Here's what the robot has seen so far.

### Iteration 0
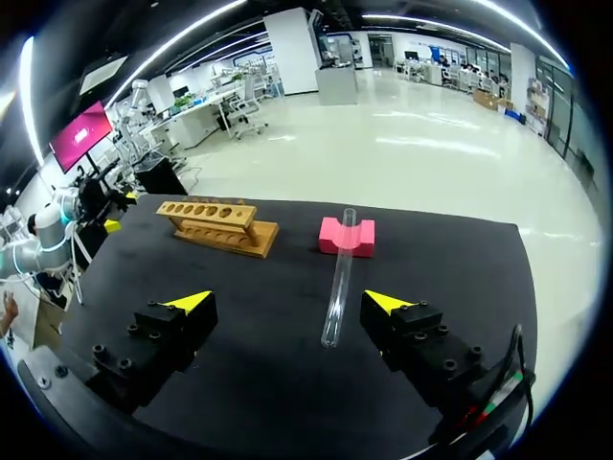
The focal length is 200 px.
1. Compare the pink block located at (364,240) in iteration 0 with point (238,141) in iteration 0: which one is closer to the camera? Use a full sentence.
Between the pink block located at (364,240) in iteration 0 and point (238,141) in iteration 0, the one closer to the camera is the pink block located at (364,240) in iteration 0.
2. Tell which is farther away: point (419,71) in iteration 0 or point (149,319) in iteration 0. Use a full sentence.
From the camera's viewpoint, the farther of point (419,71) in iteration 0 and point (149,319) in iteration 0 is point (419,71) in iteration 0.

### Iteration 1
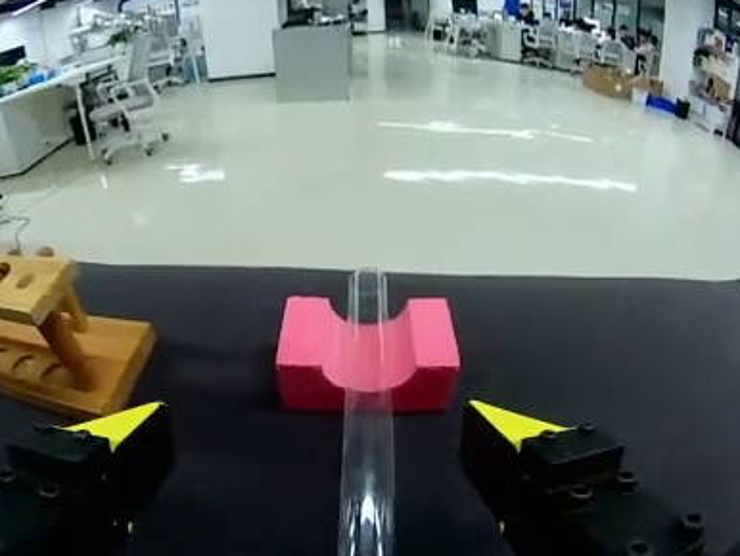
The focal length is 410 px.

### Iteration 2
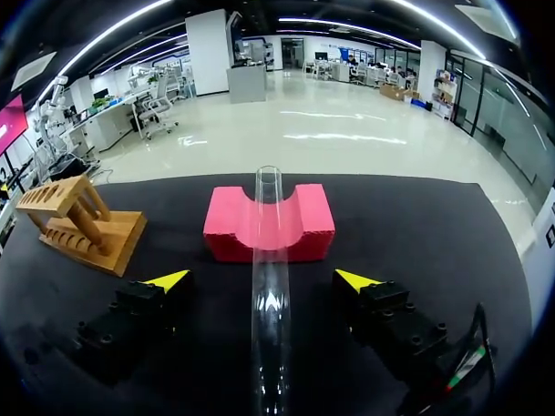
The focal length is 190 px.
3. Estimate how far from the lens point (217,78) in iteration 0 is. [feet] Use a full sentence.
The distance from the camera to point (217,78) in iteration 0 is 11.5 feet.
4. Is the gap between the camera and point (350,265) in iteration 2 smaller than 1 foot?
yep

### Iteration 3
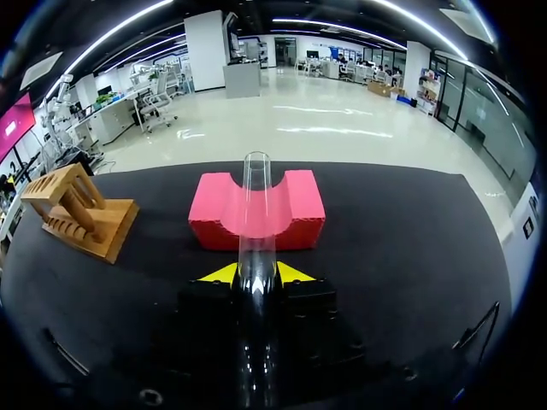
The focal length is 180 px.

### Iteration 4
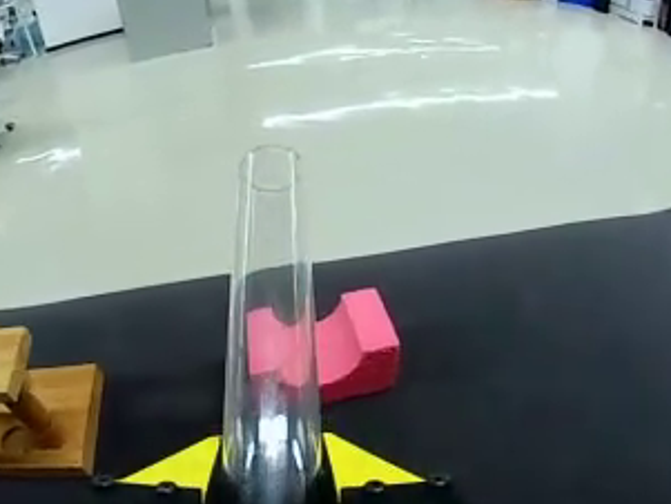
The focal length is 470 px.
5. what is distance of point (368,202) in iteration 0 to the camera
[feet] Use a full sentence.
Point (368,202) in iteration 0 sits 4.8 feet from the camera.
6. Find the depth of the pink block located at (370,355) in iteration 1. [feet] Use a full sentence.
From the lens, the pink block located at (370,355) in iteration 1 is about 0.6 feet away.
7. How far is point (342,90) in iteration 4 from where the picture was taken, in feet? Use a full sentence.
Seen from the camera, point (342,90) in iteration 4 lies at a depth of 8.5 feet.
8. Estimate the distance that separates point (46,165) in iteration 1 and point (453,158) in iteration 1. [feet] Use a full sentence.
As the crow flies, point (46,165) in iteration 1 to point (453,158) in iteration 1 is 10.9 feet.
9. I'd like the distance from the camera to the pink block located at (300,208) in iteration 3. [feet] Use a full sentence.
From where the picture was taken, the pink block located at (300,208) in iteration 3 is about 0.3 feet away.
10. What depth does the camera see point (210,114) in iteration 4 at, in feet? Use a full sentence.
Relative to the camera, point (210,114) in iteration 4 sits at a depth of 7.9 feet.
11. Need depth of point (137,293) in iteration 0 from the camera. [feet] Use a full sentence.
The distance between the camera and point (137,293) in iteration 0 comes out to 1.0 feet.
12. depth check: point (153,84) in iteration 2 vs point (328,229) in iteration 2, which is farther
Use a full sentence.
Out of point (153,84) in iteration 2 and point (328,229) in iteration 2, the one further from the camera is point (153,84) in iteration 2.
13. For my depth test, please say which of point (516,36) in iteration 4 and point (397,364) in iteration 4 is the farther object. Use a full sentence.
Out of point (516,36) in iteration 4 and point (397,364) in iteration 4, the one further from the camera is point (516,36) in iteration 4.
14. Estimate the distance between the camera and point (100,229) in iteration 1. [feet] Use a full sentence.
The image puts point (100,229) in iteration 1 at a depth of 5.8 feet.
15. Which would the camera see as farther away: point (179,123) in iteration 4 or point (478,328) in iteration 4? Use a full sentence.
Between point (478,328) in iteration 4 and point (179,123) in iteration 4, the one that lies farther from the camera is point (179,123) in iteration 4.
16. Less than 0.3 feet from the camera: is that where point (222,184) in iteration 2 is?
nope
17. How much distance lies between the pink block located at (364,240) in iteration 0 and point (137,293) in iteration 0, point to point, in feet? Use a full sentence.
Measured point to point, the pink block located at (364,240) in iteration 0 and point (137,293) in iteration 0 are 1.5 feet apart.
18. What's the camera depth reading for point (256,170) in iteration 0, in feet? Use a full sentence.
The image puts point (256,170) in iteration 0 at a depth of 6.9 feet.
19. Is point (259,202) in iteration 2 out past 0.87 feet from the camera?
nope
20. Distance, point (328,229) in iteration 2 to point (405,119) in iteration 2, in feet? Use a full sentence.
In the real scene, point (328,229) in iteration 2 and point (405,119) in iteration 2 are separated by 13.6 feet, point to point.
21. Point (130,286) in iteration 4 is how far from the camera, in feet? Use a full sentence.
Measured from the camera, point (130,286) in iteration 4 is 4.7 feet away.
